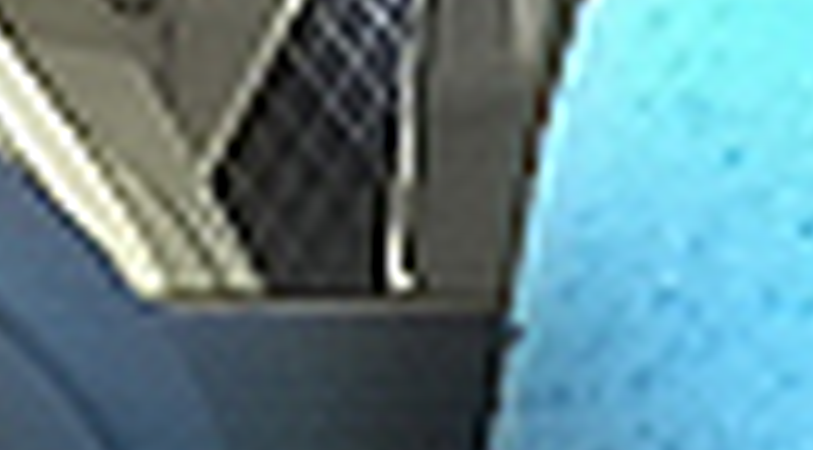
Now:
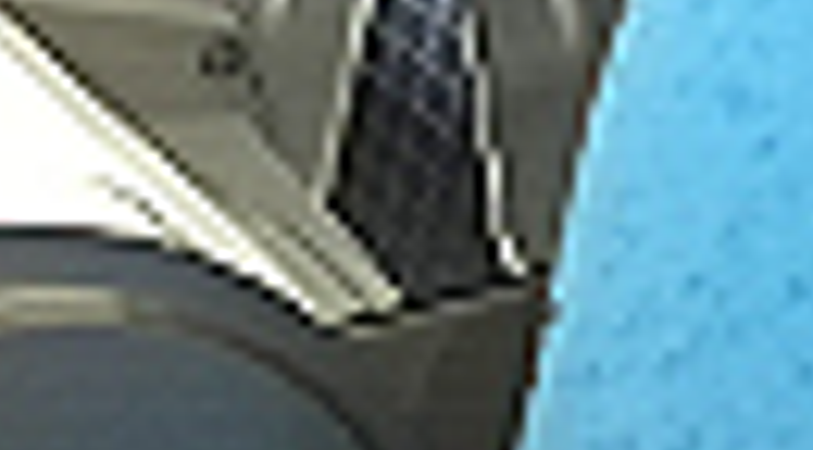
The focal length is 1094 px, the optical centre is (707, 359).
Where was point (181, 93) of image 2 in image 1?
[74, 18]
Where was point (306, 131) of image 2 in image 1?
[209, 98]
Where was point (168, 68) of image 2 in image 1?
out of view
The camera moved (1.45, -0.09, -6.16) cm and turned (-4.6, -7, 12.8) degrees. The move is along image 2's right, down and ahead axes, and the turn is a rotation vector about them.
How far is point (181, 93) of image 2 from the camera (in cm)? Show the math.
In image 1: (74, 18)
Lens distortion: small
Without the rotation = (74, 18) rotated by (4.6, 7, -12.8) degrees = (164, 75)
Parallax in y = 75 - 93 = -18 px
Pixels from centre = 75 - 359 = -284 px
Depth = (focal length · move down - pixels from centre · move ahead) / parallax = (1094 · (-0.09) - (-284) · (-6.16)) / (-18) = (-98.46 - 1749.44) / (-18) = -1847.9 / (-18) = 102.7 cm
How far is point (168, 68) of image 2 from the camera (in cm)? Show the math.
In image 1: out of view, so can't triangulate
Depth ≈ 101.4 cm
